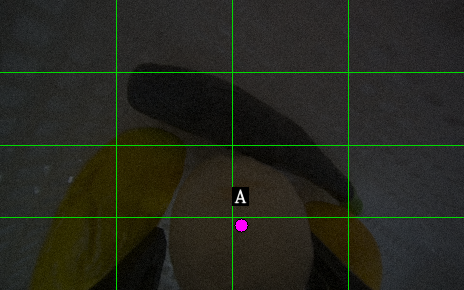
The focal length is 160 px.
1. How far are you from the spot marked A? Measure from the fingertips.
About 40 millimetres from the spot marked A.
